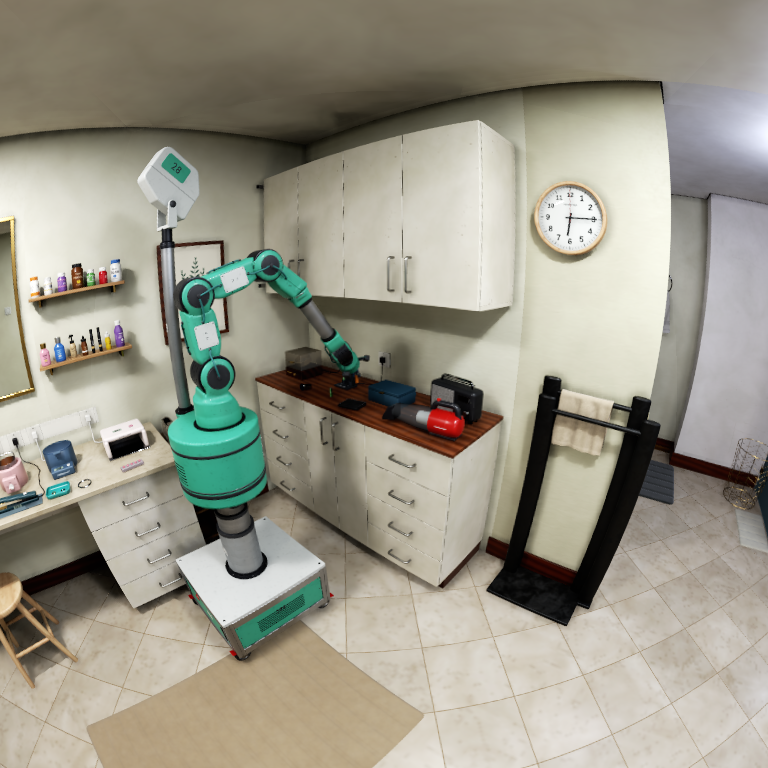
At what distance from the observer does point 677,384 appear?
268.5cm

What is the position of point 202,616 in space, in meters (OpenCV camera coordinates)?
(-0.898, 1.150, 1.444)

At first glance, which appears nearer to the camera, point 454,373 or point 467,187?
point 467,187

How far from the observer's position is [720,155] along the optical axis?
3.921ft

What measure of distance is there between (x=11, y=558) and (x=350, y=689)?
193.6 centimetres

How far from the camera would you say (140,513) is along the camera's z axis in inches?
52.68

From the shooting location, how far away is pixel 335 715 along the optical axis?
40.63 inches

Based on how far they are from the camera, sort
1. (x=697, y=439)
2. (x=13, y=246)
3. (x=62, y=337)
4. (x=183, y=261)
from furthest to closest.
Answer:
(x=697, y=439) → (x=183, y=261) → (x=62, y=337) → (x=13, y=246)

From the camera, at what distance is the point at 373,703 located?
43.08 inches

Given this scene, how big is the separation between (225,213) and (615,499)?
97.31 inches

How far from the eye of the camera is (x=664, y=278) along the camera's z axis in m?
1.076

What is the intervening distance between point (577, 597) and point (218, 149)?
311.9 centimetres

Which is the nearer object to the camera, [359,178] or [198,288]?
[198,288]

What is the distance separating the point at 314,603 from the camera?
1.509 m

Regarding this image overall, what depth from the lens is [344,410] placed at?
1776 mm

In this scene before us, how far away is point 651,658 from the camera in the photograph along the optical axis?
1075mm

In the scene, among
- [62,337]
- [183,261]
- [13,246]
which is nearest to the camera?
[13,246]

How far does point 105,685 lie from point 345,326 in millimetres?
2379

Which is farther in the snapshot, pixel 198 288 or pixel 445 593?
pixel 445 593

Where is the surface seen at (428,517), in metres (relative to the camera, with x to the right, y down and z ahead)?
(0.194, 0.583, 1.552)

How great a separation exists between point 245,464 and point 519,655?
4.673 ft

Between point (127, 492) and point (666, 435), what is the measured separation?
4.107 meters

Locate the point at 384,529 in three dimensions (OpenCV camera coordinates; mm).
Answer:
(3, 732, 1781)
